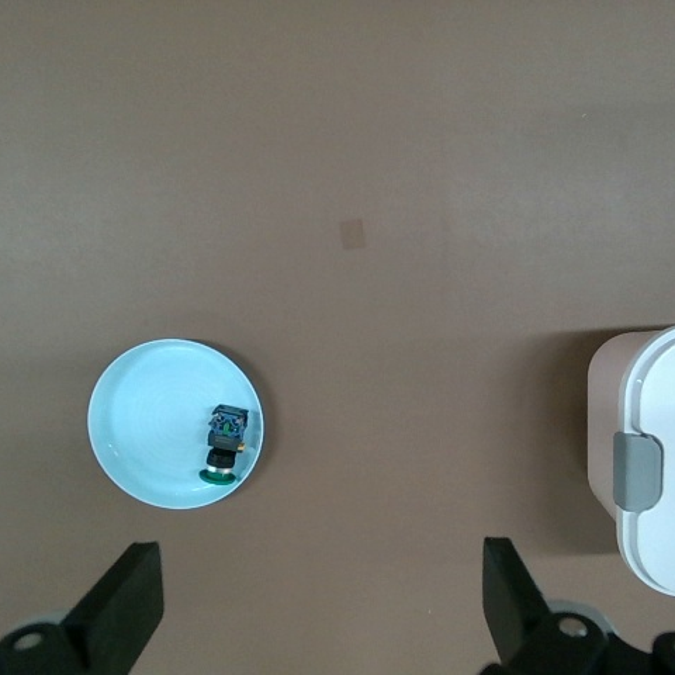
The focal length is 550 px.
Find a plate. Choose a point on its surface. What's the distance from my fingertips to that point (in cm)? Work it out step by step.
Where the fingertips would meet: pixel (326, 549), depth ≈ 16.4 cm
Plate: pixel (153, 400), depth ≈ 58.0 cm
Ahead = object depth − fingertip depth = 58.0 − 16.4 = 41.6 cm
Right of the fingertips ≈ -21.0 cm
Down from the fingertips ≈ -0.2 cm
Straight-line distance = √(ahead² + right² + down²) = √(41.6² + (-21.0)² + (-0.2)²) = 46.6 cm
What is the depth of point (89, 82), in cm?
54.1
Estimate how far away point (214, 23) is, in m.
0.535
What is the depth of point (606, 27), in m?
0.539
